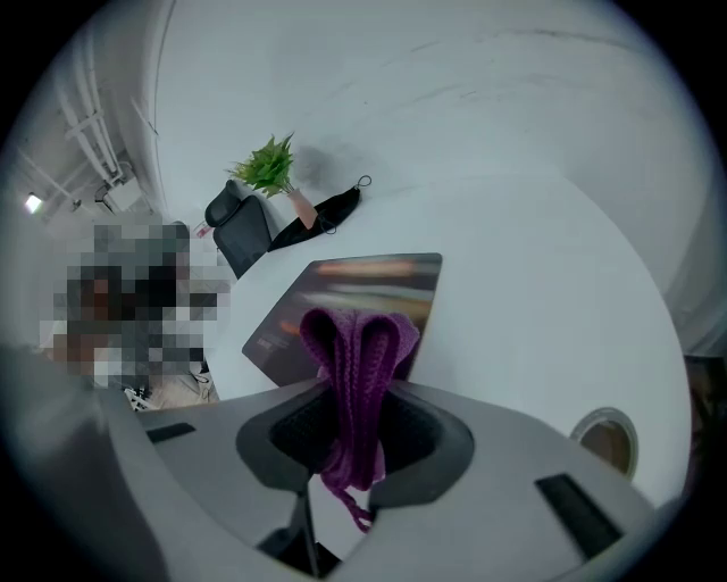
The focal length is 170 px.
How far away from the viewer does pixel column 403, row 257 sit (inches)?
It's roughly 9 in from the lens.

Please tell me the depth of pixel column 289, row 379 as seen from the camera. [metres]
0.16 m or so.

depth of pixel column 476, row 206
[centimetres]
Maybe 24 cm.

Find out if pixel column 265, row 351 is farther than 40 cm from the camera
no

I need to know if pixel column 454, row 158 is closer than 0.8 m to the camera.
yes

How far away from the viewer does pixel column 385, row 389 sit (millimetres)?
Maybe 84 mm.

